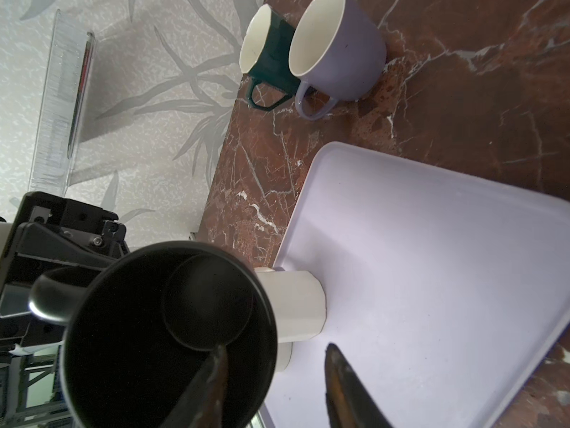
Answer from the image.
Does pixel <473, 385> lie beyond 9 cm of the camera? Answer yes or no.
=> Yes
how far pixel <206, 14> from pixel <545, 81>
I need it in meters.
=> Just about 0.698 m.
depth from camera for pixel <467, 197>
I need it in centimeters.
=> 20.7 cm from the camera.
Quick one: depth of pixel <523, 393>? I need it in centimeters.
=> I'd estimate 16.9 cm.
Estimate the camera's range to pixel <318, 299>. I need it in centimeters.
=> I'd estimate 30.1 cm.
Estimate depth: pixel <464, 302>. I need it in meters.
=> 0.198 m.
